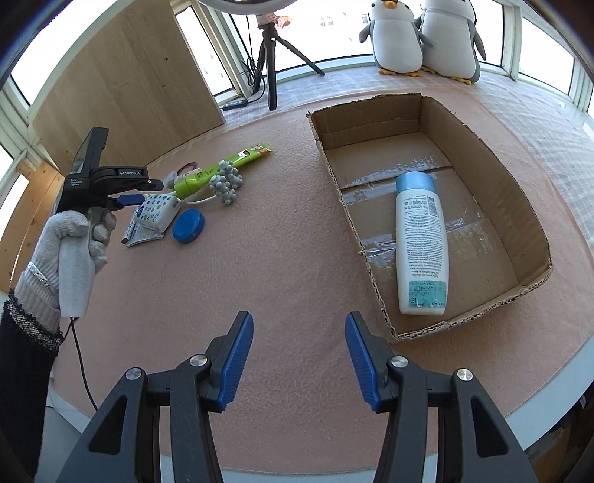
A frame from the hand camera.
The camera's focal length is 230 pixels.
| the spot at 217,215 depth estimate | 0.288 meters |
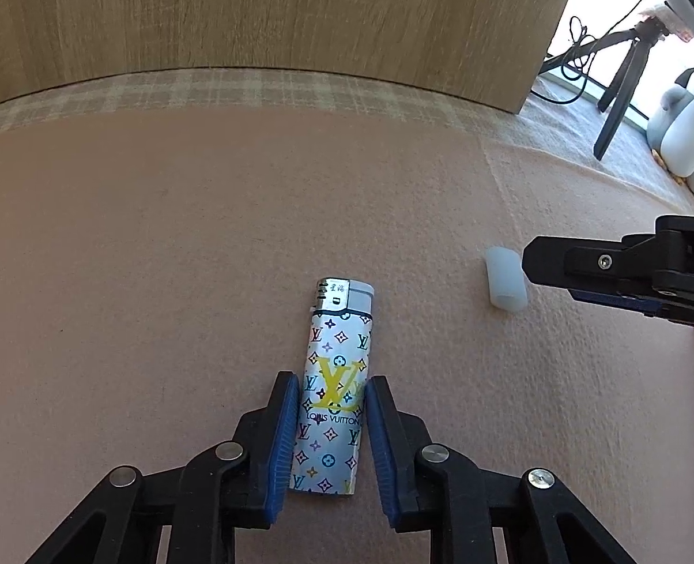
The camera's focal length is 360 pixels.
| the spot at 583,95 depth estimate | 0.380 meters |
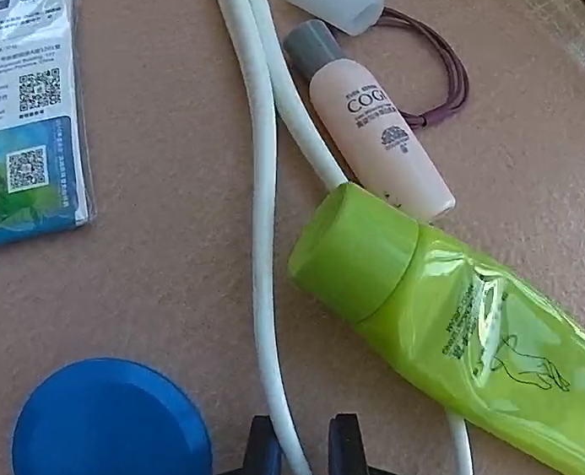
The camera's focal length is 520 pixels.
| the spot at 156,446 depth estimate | 0.111 meters |
